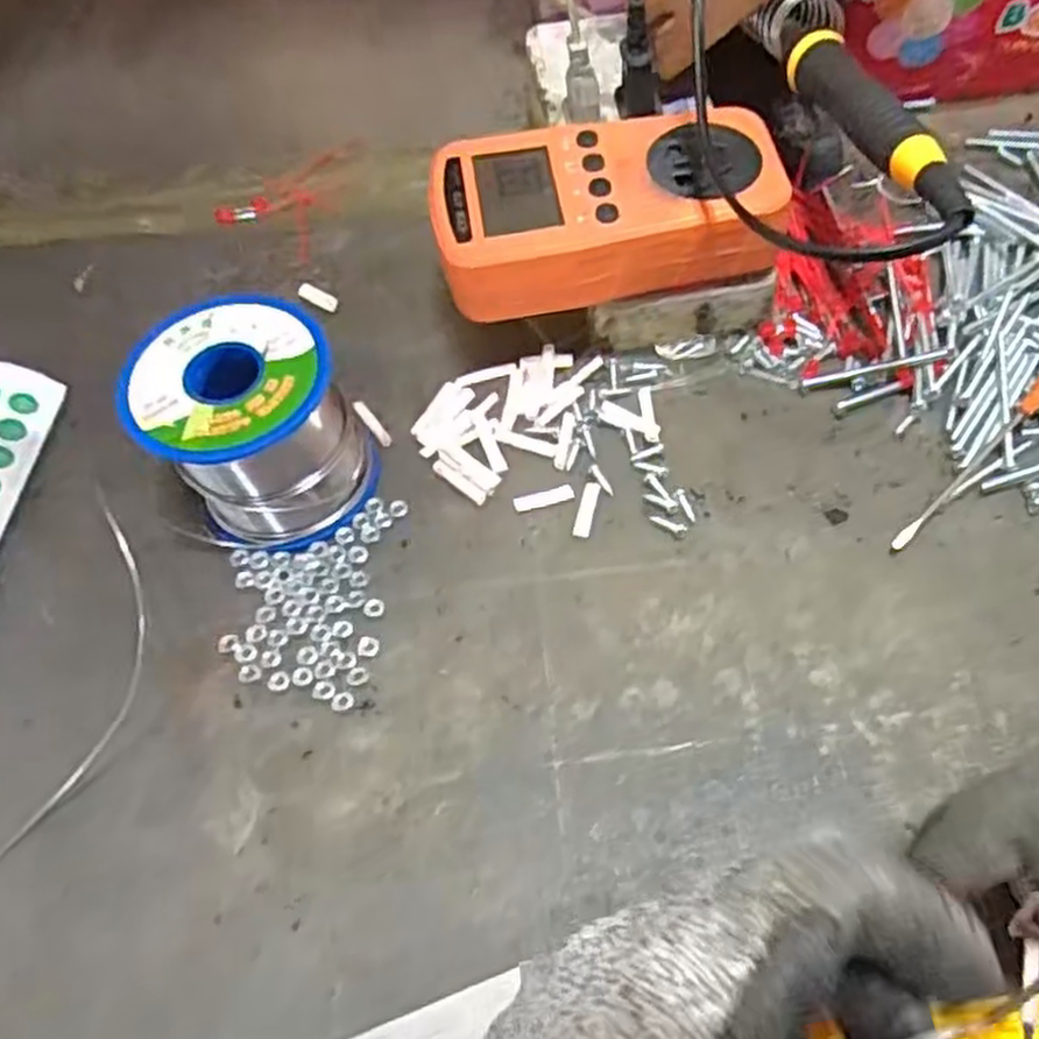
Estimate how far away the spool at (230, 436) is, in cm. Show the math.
Endpoints: (192, 304), (302, 545)
Real size ≈ 9.3 cm
Apparent size = √((302 - 192)² + (545 - 304)²) = 265 px
Focal length ≈ 880 px
Distance = focal length · real size / apparent size = 880 · 9.3 / 265 = 30.9 cm
